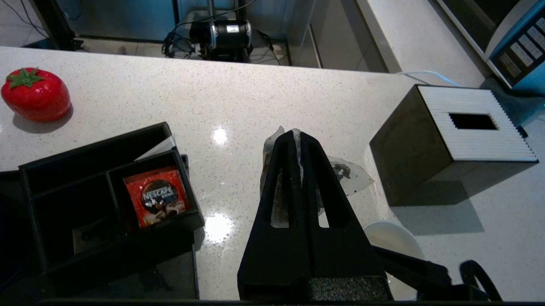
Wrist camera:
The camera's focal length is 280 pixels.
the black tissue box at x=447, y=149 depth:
34.1 cm
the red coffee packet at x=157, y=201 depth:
34.7 cm
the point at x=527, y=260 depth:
44.9 cm
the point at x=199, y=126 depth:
48.2 cm
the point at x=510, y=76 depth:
60.5 cm
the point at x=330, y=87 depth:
58.3 cm
